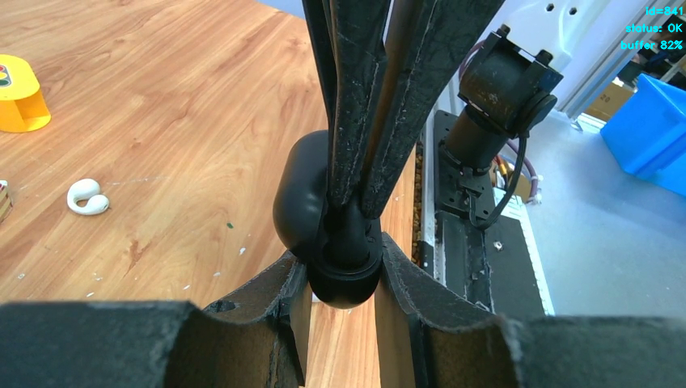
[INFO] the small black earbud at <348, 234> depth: 10.1 cm
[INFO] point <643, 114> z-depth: 56.8 cm
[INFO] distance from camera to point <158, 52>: 40.5 cm
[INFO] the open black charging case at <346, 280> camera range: 10.2 cm
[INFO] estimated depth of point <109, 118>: 31.4 cm
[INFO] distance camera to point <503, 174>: 44.6 cm
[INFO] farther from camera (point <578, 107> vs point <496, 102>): point <578, 107>
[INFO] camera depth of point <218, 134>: 34.2 cm
